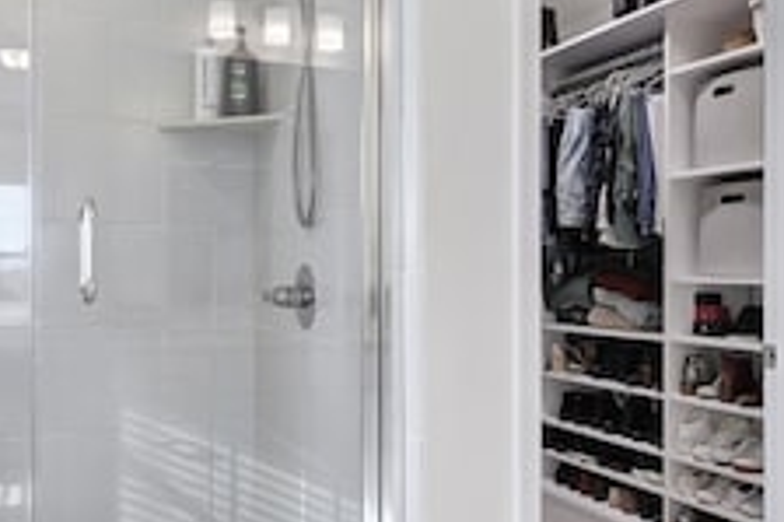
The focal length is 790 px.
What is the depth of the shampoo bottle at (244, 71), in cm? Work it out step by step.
Edges: (241, 26), (240, 117)
Actual size ≈ 24.2 cm
Apparent size = √((241 - 240)² + (117 - 26)²) = 91 px
Distance from the camera = focal length × actual size / apparent size = 790 × 24.2 / 91 = 210.1 cm
